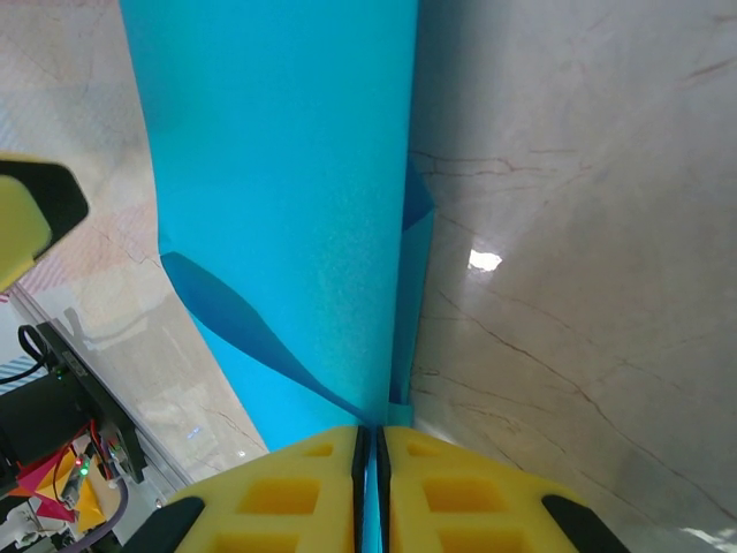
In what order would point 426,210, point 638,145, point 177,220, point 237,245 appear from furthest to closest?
point 177,220 → point 237,245 → point 426,210 → point 638,145

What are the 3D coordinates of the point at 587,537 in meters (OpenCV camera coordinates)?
(0.027, 0.031, 0.053)

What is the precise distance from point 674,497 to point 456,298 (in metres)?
0.044

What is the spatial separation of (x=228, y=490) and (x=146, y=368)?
0.688 ft

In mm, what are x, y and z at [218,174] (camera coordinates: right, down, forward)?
(-35, -25, 109)

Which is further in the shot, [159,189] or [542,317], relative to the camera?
[159,189]

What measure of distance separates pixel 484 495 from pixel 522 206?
4.4cm

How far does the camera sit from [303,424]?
121 mm

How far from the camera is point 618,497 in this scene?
73mm

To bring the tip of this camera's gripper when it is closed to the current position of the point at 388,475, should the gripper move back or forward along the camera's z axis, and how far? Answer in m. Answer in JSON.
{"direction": "back", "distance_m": 0.022}

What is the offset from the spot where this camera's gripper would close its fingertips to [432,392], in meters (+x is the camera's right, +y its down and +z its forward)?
(0.013, -0.011, 0.002)

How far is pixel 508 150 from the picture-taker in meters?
0.065

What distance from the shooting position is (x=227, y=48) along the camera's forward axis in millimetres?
91

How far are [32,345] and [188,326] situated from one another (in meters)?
0.413

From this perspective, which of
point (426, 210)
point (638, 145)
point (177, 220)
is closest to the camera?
point (638, 145)

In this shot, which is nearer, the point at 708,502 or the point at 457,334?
the point at 708,502

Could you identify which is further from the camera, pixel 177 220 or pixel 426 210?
pixel 177 220

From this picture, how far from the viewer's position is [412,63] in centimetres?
6.7

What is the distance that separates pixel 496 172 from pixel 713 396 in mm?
41

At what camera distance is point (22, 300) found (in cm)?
51.3

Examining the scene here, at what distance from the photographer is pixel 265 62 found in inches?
3.25

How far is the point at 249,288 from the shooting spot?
116 mm

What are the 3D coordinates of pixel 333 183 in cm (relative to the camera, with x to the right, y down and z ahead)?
(-0.5, -1.7, 7.9)

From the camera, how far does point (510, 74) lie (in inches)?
2.38

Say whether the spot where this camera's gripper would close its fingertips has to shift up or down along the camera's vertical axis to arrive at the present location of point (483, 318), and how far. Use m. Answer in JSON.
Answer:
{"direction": "up", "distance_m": 0.028}

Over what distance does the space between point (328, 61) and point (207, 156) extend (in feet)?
0.169

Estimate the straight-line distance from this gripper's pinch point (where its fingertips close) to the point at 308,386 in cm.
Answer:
2.5
